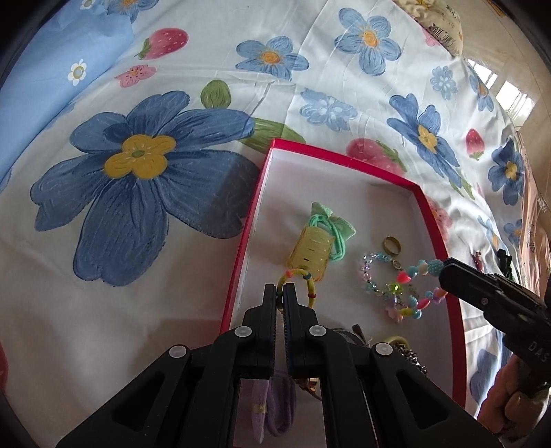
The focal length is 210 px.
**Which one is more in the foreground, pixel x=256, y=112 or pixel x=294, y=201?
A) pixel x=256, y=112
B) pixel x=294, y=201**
B) pixel x=294, y=201

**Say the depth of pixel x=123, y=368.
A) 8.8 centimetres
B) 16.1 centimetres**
A) 8.8 centimetres

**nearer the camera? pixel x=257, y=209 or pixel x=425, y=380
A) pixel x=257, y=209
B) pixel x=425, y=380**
B) pixel x=425, y=380

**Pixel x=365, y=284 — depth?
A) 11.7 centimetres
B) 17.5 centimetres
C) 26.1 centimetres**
B) 17.5 centimetres

